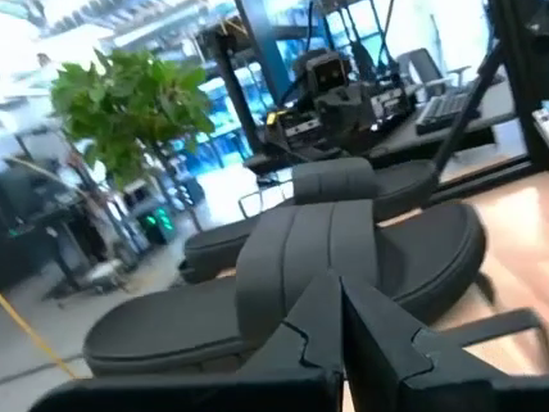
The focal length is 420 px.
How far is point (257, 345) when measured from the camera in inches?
8.01

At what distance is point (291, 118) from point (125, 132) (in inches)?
8.98

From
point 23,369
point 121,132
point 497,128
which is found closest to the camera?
point 121,132

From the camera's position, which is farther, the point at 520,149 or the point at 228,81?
the point at 228,81

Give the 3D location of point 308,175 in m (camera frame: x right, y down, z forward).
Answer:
(0.031, -0.027, 0.372)

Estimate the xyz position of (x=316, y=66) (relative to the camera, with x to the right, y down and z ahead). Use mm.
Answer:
(59, -196, 584)

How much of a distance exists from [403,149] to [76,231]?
4010 mm

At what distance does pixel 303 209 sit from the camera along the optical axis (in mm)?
258

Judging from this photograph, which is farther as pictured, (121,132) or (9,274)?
(9,274)

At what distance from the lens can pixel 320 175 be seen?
37.0cm

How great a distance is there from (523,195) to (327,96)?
0.36 m

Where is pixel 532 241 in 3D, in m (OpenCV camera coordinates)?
(0.326, 0.045, 0.501)

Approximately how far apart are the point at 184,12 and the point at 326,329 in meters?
4.86

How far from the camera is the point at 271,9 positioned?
1.21 m

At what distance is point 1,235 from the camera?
4283 mm

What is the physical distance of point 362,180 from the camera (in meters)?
0.36

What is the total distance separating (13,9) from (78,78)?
4.75m

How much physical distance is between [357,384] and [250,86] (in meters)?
1.26

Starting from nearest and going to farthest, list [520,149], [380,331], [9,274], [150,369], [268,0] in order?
[380,331], [150,369], [520,149], [268,0], [9,274]

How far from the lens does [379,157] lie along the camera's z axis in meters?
1.06

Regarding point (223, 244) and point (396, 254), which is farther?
point (223, 244)

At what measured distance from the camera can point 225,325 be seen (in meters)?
0.23

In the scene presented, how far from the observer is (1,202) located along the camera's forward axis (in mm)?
4122
